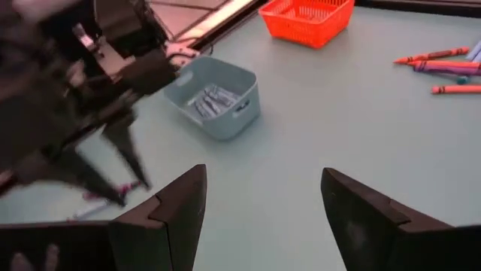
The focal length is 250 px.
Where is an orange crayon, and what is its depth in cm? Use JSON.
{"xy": [458, 51], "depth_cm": 33.7}
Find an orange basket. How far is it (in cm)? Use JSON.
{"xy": [306, 22], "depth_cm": 41.5}
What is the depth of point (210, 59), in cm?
41.4
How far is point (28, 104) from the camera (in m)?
0.128
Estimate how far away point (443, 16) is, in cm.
40.5
